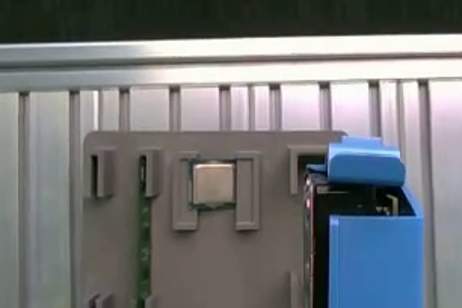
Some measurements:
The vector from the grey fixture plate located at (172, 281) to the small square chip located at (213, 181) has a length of 8 cm.
